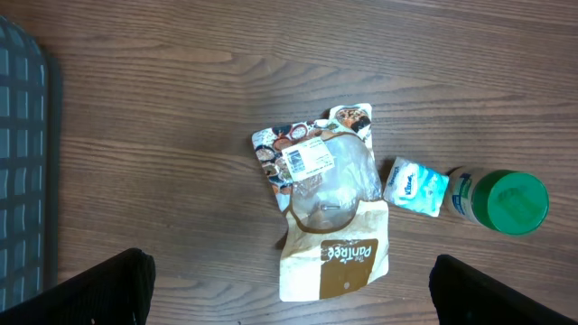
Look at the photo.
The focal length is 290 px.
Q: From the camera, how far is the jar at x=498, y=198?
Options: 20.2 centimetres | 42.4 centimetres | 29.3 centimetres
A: 29.3 centimetres
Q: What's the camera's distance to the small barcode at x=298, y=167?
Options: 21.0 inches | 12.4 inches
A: 12.4 inches
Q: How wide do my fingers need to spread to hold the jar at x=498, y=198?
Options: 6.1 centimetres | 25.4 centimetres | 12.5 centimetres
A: 6.1 centimetres
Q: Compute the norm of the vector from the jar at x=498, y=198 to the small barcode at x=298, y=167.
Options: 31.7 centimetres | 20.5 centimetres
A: 20.5 centimetres
